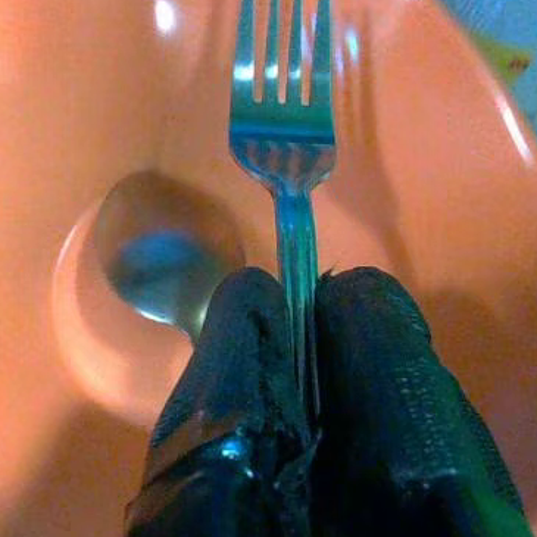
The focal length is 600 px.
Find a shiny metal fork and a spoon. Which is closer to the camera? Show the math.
Shiny metal fork: at (280, 139), depth ~ 12.9 cm
Spoon: at (168, 244), depth ~ 16.9 cm
Comparison: 12.9 < 16.9
Closer: shiny metal fork
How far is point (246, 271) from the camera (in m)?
0.093
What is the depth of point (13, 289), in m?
0.168
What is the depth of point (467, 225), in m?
0.154
